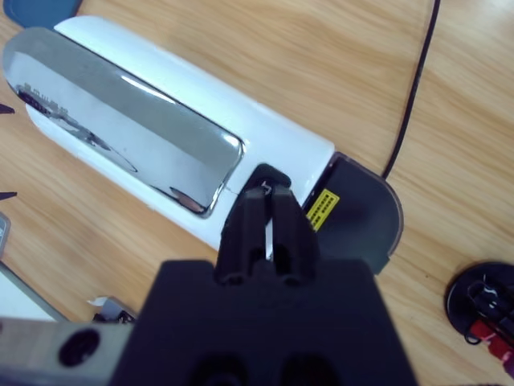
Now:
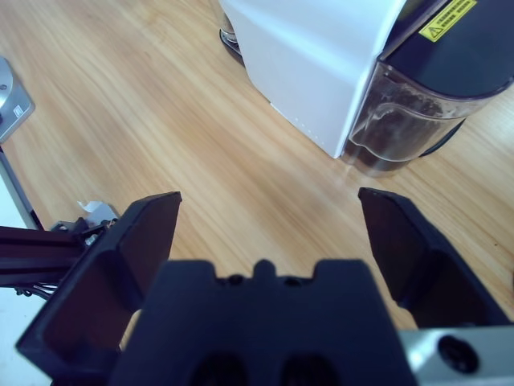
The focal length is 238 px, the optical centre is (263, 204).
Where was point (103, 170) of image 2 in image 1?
[94, 269]
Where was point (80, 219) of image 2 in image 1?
[96, 315]
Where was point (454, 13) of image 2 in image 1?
[320, 214]
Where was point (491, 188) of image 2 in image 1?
[420, 229]
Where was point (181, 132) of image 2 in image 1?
[144, 224]
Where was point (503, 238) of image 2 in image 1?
[433, 270]
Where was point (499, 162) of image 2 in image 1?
[427, 202]
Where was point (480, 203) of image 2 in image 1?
[411, 244]
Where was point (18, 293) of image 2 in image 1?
out of view
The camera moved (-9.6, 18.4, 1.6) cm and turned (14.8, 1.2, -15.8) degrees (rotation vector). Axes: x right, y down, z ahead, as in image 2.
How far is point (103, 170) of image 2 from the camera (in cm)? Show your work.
In image 1: (94, 269)
Lens distortion: small
Without the rotation = (94, 269) rotated by (-14.8, -1.2, 15.8) degrees = (50, 285)
Disparity in y = 285 - 170 = 115 px
Pixels from centre = 285 - 204 = 81 px
Depth = (focal length · move down - pixels from centre · move ahead) / disparity = (238 · 18.4 - 81 · 1.6) / 115 = (4379.2 - 129.6) / 115 = 4249.6 / 115 = 37.0 cm
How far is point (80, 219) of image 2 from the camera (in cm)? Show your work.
In image 1: (96, 315)
Lens distortion: small
Without the rotation = (96, 315) rotated by (-14.8, -1.2, 15.8) degrees = (26, 340)
Disparity in y = 340 - 219 = 121 px
Pixels from centre = 340 - 204 = 136 px
Depth = (focal length · move down - pixels from centre · move ahead) / disparity = (238 · 18.4 - 136 · 1.6) / 121 = (4379.2 - 217.6) / 121 = 4161.6 / 121 = 34.4 cm
